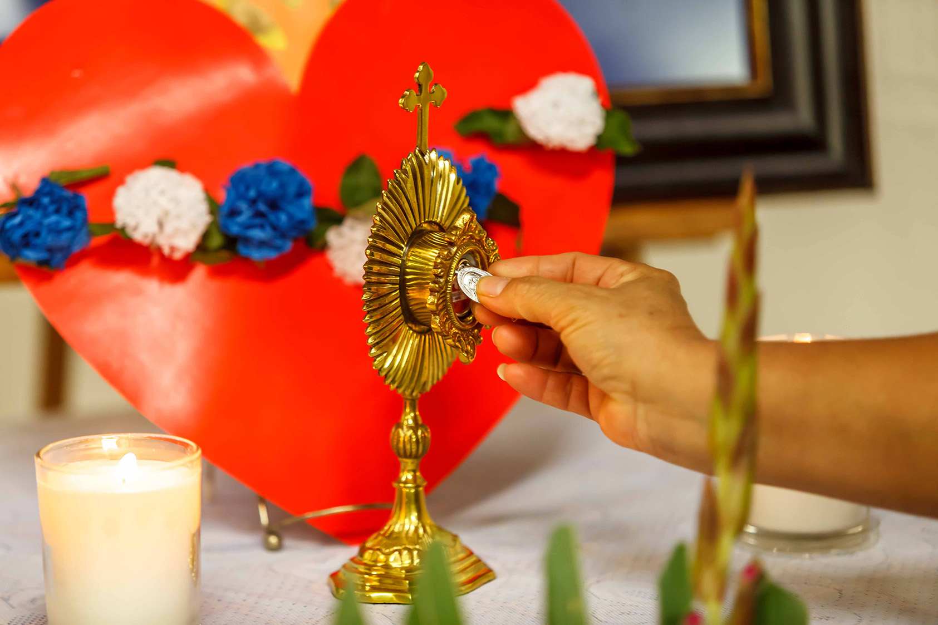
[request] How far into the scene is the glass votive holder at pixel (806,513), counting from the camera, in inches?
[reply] Maybe 29.2 in.
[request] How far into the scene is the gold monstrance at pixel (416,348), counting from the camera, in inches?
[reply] Maybe 26.8 in.
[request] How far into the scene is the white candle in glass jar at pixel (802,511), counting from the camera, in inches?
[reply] Maybe 29.2 in.
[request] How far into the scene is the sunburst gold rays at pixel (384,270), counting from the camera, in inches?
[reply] Maybe 25.9 in.
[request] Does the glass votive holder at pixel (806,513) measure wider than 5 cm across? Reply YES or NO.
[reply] YES
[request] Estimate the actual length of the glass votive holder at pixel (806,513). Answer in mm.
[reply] 126 mm, roughly.
